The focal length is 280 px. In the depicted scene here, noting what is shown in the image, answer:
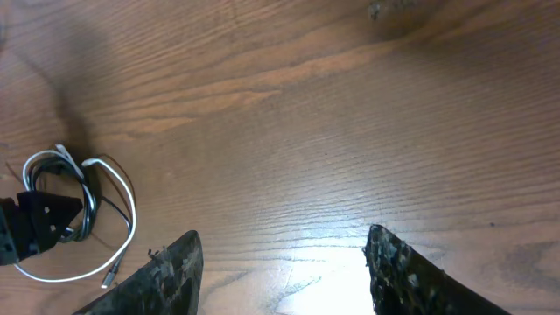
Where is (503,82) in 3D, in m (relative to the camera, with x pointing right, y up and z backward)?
(0.182, 0.059, -0.226)

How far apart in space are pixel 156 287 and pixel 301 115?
23.6 centimetres

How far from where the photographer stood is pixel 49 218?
1.027 feet

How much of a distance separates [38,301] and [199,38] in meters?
0.479

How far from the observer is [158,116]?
0.340 m

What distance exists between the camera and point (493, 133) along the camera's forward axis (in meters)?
0.230

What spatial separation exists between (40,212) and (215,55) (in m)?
0.252

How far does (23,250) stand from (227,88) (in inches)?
10.35

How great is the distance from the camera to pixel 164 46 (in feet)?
1.086

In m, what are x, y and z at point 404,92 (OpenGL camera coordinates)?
(0.113, 0.056, -0.250)

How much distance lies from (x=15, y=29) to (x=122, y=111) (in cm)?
23.7

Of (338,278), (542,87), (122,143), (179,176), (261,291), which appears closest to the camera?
(542,87)

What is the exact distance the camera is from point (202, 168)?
0.325 m

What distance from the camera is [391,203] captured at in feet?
0.854

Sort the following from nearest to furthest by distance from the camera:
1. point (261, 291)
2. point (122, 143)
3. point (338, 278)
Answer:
point (338, 278) → point (261, 291) → point (122, 143)

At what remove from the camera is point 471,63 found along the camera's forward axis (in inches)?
9.15

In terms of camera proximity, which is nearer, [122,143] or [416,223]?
[416,223]

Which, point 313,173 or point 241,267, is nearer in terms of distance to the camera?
point 313,173

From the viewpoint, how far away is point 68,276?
0.415m

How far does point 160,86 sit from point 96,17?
137 millimetres

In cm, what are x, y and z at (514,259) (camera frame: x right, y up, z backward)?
(19.5, -8.5, -23.2)

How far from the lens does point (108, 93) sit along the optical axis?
0.364m

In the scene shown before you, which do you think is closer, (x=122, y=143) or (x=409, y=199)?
(x=409, y=199)
